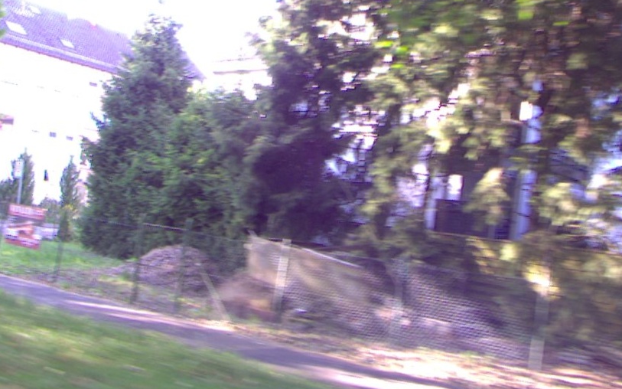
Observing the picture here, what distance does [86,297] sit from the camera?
14678mm

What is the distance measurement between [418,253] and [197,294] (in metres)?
5.47

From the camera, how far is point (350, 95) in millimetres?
18376

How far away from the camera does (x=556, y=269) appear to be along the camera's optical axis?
1395 cm

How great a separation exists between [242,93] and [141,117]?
4170mm

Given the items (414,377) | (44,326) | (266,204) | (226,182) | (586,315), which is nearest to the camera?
(44,326)

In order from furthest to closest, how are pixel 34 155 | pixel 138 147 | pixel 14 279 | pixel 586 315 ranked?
pixel 34 155 > pixel 138 147 > pixel 14 279 > pixel 586 315

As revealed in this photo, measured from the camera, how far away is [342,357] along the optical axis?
11.2 meters

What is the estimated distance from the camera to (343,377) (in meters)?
9.54

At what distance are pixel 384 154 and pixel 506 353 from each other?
5.34 m

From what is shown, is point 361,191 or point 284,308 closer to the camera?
point 284,308

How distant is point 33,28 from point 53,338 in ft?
159

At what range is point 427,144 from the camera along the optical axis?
15.4 meters

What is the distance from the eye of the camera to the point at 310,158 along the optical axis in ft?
64.9

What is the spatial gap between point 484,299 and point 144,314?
6.83 meters

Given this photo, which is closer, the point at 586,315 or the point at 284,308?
the point at 586,315

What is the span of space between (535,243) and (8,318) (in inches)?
393

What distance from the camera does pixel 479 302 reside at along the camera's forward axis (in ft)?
50.7

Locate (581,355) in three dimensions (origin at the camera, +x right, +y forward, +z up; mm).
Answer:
(4397, 11950, -2510)

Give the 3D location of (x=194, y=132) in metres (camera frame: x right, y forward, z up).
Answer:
(-3.48, 23.17, 1.76)

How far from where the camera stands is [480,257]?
50.9ft

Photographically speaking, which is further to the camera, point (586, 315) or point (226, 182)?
point (226, 182)

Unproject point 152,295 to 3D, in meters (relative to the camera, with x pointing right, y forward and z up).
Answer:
(-3.35, 16.15, -2.08)
